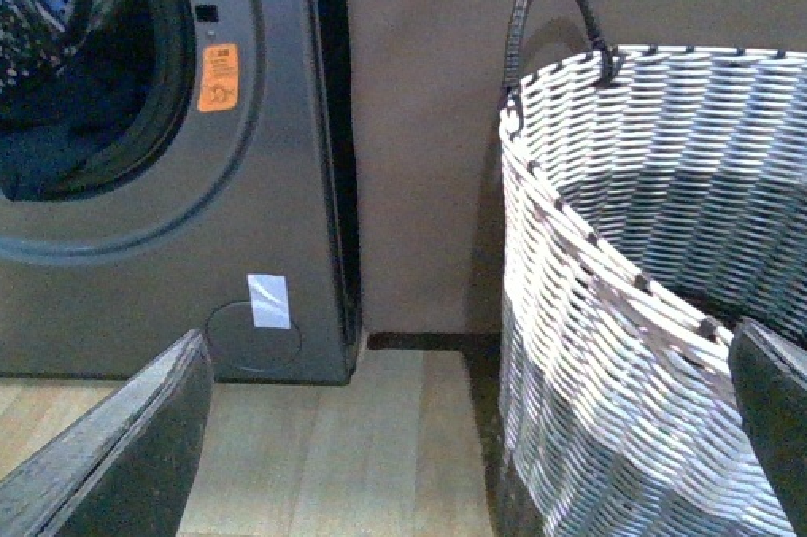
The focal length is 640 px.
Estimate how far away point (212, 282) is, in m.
0.683
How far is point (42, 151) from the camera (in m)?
0.650
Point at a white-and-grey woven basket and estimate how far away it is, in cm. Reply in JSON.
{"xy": [696, 189], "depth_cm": 62.3}
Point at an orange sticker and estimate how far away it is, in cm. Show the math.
Location: (220, 86)
Endpoints: (217, 111), (220, 44)
Span in pixels = sqrt((220 - 217)^2 + (111 - 44)^2) = 67 px
Actual span: about 6.2 cm
Distance from the camera = focal length * actual span / span in pixels = 640 * 6.2 / 67 = 59.2 cm
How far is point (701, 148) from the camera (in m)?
0.596
